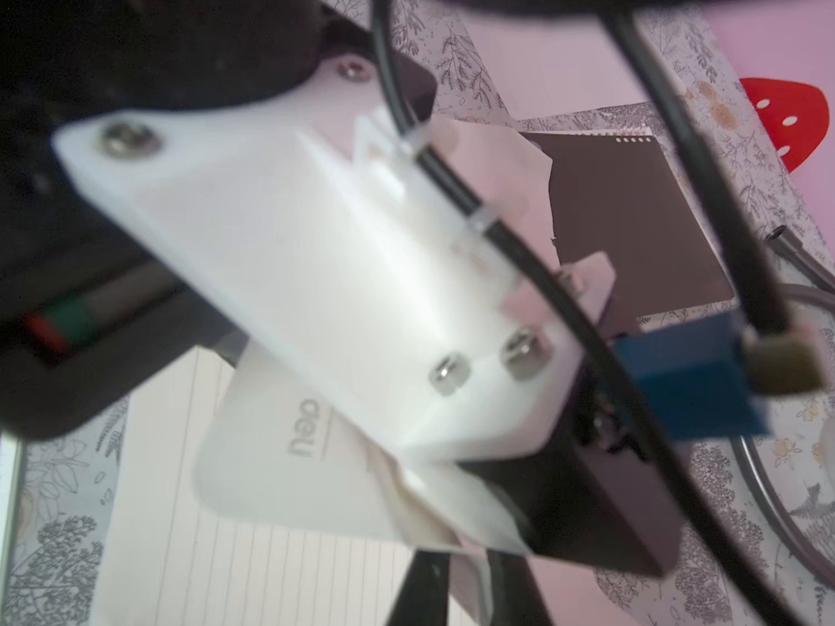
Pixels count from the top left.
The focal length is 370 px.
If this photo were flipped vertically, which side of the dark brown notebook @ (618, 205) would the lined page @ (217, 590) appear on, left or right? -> left
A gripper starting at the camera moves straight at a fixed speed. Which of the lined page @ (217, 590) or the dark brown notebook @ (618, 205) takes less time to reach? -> the lined page
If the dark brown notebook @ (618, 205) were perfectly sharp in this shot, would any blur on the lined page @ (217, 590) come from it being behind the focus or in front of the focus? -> in front of the focus
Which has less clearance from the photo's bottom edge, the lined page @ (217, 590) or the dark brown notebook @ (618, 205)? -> the lined page
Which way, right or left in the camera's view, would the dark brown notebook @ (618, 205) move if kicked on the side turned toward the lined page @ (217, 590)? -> right
